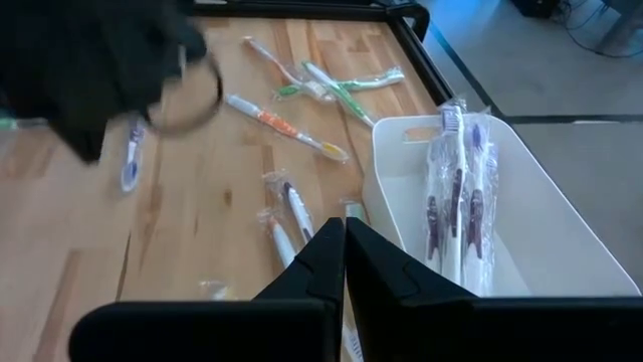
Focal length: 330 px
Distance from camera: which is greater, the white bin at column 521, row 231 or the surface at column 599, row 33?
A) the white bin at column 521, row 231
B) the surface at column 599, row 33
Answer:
B
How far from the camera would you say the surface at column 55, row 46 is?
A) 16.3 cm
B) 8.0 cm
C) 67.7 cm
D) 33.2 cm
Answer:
A
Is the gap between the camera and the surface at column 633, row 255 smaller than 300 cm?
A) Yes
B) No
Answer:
A
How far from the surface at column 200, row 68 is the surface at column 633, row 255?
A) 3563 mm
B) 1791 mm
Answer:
B
